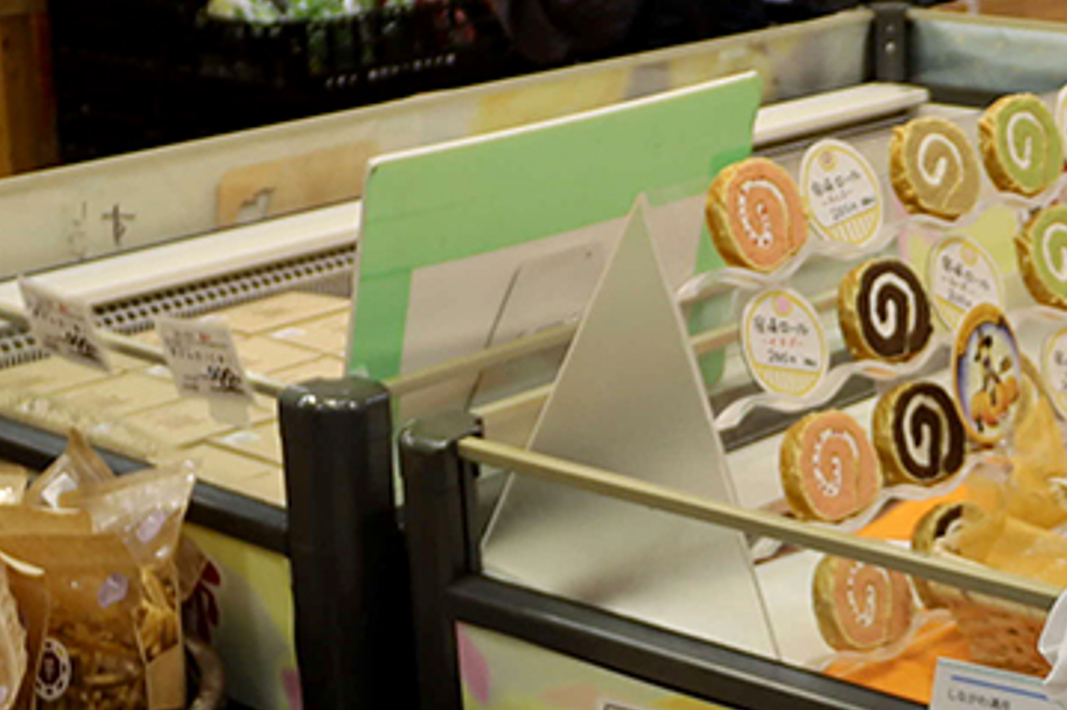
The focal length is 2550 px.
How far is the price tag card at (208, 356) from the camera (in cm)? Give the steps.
Endpoints: (159, 319), (248, 392)
Real span ≈ 11.3 cm
Span in the image = √((248 - 159)² + (392 - 319)²) = 115 px
Distance from the camera = focal length × real span / span in the image = 2550 × 11.3 / 115 = 250.6 cm
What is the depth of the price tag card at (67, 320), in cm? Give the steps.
Endpoints: (20, 281), (113, 372)
Real span ≈ 13.4 cm
Span in the image = √((113 - 20)² + (372 - 281)²) = 130 px
Distance from the camera = focal length × real span / span in the image = 2550 × 13.4 / 130 = 262.8 cm
